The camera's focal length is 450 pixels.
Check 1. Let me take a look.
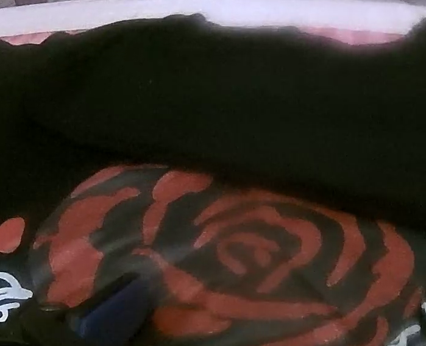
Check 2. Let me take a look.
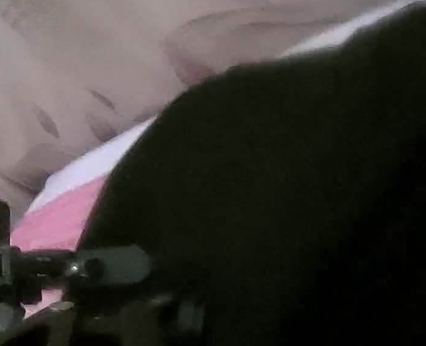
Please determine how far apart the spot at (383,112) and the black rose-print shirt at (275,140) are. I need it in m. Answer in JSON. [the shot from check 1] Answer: {"answer_m": 0.056}
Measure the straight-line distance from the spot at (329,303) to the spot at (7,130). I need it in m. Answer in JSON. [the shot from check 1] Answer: {"answer_m": 0.189}
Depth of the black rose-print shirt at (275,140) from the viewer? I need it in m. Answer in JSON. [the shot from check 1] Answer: {"answer_m": 0.201}
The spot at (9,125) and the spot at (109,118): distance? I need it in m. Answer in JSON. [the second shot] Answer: {"answer_m": 0.295}
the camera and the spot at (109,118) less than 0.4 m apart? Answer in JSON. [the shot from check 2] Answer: {"answer": false}
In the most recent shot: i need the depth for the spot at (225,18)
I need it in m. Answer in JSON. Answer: {"answer_m": 0.430}
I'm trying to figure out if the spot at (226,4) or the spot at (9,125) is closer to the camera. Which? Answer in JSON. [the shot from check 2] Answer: {"answer": "spot at (226,4)"}
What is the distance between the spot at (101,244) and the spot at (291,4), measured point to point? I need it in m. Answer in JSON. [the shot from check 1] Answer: {"answer_m": 0.290}
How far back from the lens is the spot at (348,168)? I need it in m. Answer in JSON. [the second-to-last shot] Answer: {"answer_m": 0.179}
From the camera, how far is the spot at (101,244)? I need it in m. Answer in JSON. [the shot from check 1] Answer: {"answer_m": 0.169}
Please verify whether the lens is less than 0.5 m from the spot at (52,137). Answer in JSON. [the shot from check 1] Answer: {"answer": true}
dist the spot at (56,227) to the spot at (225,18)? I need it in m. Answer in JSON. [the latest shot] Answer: {"answer_m": 0.347}
